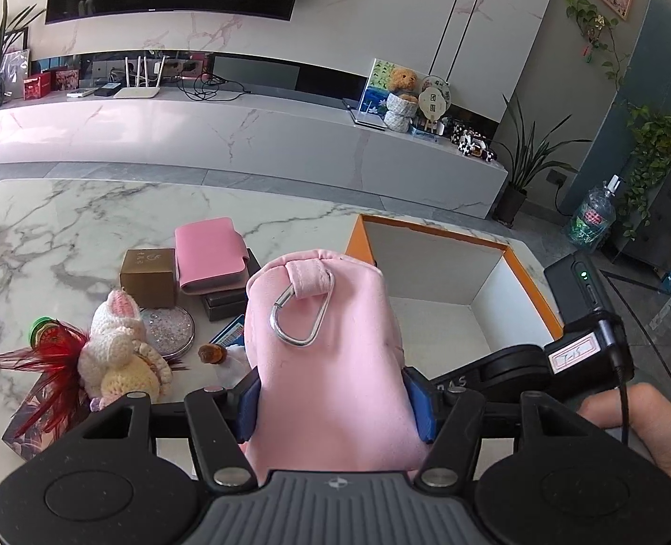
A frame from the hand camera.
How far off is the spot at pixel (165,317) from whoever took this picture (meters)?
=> 0.335
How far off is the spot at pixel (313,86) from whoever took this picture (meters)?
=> 1.550
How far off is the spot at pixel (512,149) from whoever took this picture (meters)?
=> 1.712
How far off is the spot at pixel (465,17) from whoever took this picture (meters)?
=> 1.272
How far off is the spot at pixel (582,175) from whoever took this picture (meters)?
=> 1.897
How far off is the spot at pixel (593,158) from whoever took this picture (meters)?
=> 1.807
